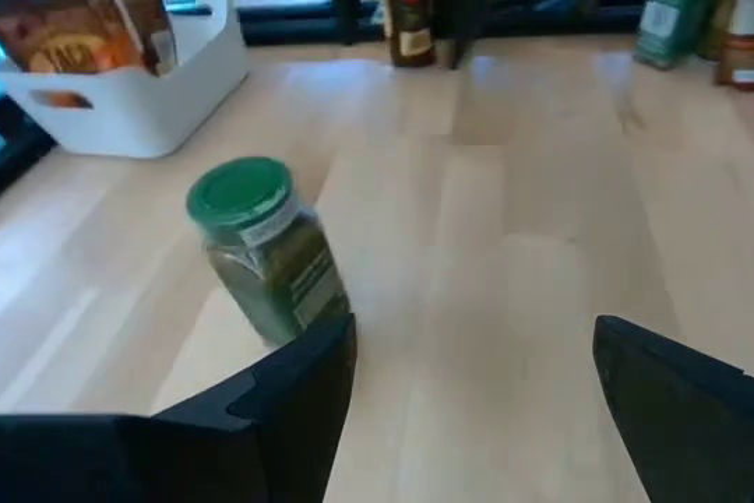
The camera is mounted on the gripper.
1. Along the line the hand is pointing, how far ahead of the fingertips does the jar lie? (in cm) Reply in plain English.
In the pointing direction, the distance still to close between the jaws and the jar is 8.4cm.
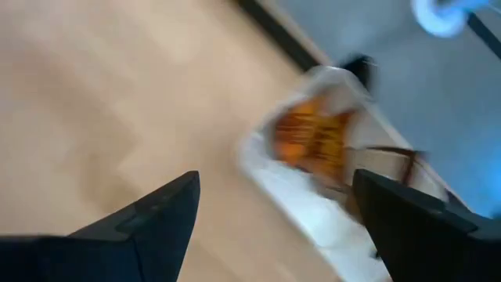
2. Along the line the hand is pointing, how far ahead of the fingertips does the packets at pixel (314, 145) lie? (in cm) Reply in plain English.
In the pointing direction, the distance still to close between the jaws and the packets at pixel (314, 145) is 11.3cm.
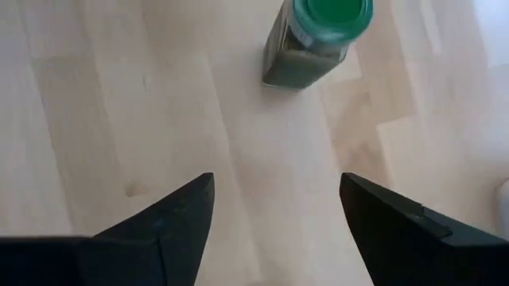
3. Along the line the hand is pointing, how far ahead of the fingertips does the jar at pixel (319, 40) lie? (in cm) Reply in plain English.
In the pointing direction, the distance still to close between the jaws and the jar at pixel (319, 40) is 5.0cm.
